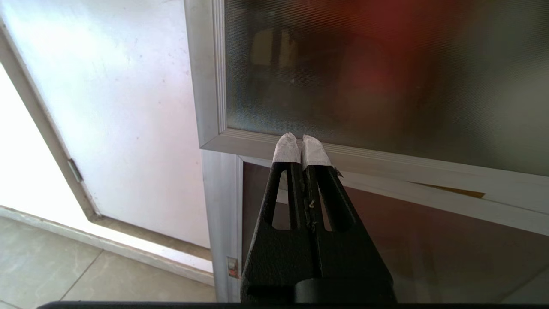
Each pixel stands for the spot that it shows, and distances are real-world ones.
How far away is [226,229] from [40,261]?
110.5 centimetres

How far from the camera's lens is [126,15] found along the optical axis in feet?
1.853

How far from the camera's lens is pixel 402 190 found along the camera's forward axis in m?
0.364

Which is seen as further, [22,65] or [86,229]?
[86,229]

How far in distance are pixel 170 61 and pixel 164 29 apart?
0.064 meters

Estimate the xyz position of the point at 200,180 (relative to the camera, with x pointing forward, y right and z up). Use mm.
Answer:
(806, -218, -73)

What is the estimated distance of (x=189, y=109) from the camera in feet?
2.159

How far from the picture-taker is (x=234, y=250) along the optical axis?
571 mm

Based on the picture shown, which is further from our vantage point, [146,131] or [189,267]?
[189,267]

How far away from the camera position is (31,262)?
1.131m

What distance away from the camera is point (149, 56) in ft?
1.988

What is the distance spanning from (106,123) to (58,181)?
0.404 metres

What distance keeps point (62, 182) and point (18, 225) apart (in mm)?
535

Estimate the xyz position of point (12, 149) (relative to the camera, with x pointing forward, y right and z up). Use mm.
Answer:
(931, -888, 15)

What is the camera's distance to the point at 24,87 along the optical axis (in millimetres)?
761

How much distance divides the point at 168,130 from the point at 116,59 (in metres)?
0.200

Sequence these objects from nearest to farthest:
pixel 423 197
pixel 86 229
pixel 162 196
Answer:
pixel 423 197 → pixel 162 196 → pixel 86 229

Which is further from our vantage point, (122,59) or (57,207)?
(57,207)

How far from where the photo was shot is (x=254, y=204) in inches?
18.22

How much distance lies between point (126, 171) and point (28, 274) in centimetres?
68.7

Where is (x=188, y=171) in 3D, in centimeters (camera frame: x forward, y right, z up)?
(80.0, -25.3, -4.9)

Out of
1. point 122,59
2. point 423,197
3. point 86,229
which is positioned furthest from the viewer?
point 86,229

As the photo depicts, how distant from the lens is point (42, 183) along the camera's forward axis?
1021 mm
